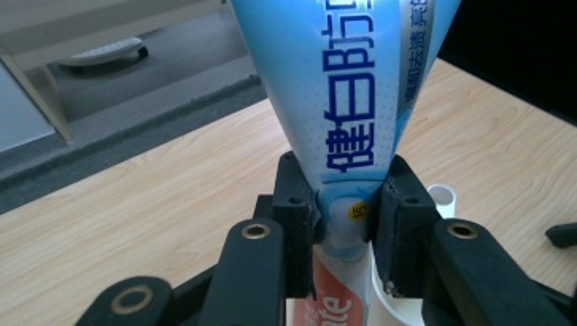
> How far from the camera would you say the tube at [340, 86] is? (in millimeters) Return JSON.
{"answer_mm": 75}
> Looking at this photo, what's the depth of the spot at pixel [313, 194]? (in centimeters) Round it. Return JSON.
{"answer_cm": 9}
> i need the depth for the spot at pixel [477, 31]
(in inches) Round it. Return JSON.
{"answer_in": 49}
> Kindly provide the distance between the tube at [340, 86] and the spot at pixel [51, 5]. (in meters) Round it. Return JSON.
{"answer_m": 1.46}
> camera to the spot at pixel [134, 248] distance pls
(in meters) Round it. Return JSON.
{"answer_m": 0.38}
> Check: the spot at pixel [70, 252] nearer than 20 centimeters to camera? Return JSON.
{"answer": false}
